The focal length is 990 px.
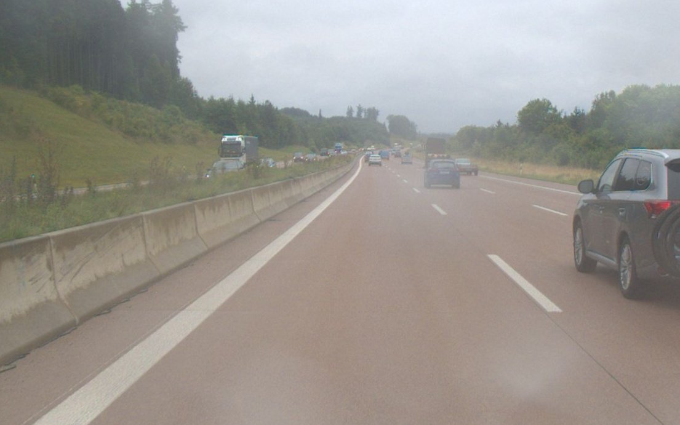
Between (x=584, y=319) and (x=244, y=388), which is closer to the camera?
(x=244, y=388)

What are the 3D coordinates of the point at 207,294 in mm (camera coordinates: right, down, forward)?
(-1471, 867, 11264)

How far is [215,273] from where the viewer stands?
13.4 metres

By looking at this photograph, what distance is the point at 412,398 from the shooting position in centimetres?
648

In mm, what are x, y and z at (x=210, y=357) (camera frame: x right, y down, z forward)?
(-996, 1062, 7853)

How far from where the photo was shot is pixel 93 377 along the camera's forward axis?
7047mm

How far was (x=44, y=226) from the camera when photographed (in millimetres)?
10159

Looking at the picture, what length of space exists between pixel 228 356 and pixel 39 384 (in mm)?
1464

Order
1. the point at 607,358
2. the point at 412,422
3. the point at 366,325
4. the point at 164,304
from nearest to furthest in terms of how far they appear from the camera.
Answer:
the point at 412,422, the point at 607,358, the point at 366,325, the point at 164,304

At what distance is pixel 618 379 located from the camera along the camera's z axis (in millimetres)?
6975

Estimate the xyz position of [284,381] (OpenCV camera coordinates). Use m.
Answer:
(-0.38, 1.11, 6.99)

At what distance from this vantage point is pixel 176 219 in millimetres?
14467

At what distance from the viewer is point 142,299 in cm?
1100

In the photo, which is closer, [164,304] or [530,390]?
[530,390]

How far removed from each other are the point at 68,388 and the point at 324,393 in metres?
1.72

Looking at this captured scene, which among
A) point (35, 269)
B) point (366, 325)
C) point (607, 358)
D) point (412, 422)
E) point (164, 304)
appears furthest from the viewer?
point (164, 304)

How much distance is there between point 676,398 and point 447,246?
1106 cm

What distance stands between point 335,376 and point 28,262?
9.86 feet

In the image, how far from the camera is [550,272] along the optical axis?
13562mm

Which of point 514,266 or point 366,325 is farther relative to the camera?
point 514,266

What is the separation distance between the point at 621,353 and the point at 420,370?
1673 mm

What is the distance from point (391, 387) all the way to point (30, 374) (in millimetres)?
2567

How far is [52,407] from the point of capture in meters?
6.35
